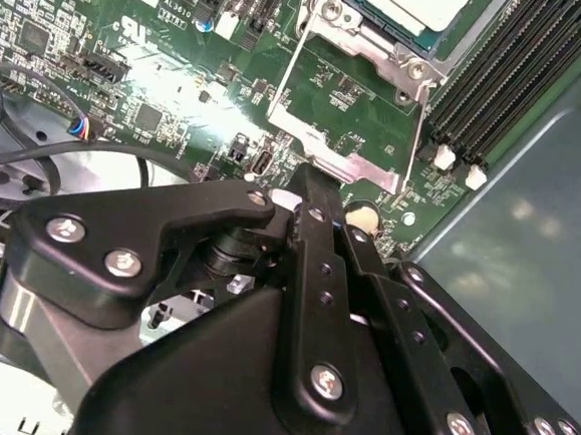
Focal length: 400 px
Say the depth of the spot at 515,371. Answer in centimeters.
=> About 9.9 cm
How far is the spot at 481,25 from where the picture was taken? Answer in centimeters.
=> About 17.2 cm
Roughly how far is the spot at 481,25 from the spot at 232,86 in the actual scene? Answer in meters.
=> About 0.114 m
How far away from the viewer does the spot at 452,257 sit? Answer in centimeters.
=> About 20.9 cm
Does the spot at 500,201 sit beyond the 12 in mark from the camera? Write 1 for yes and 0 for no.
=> 0
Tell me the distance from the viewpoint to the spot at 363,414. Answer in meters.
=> About 0.071 m
